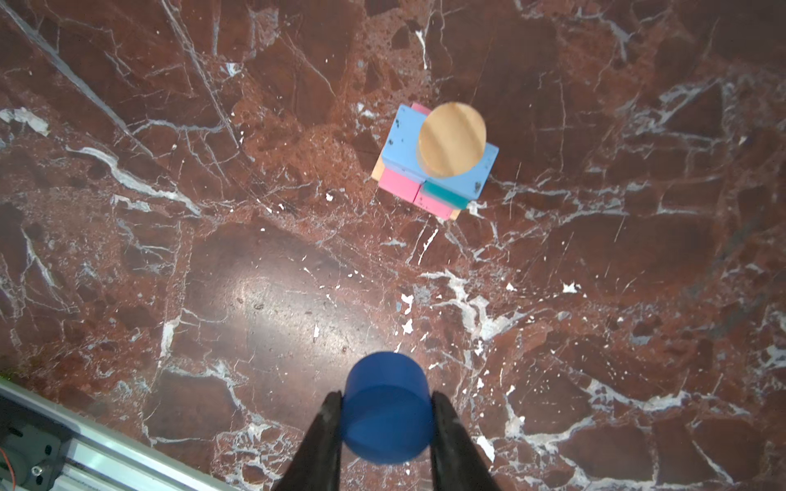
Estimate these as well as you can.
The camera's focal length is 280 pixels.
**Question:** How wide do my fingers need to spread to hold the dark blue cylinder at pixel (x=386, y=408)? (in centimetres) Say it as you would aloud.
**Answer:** Three centimetres.

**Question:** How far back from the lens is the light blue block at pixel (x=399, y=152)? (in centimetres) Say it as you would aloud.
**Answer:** Sixteen centimetres.

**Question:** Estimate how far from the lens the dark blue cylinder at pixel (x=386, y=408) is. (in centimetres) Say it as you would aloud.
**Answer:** Eight centimetres.

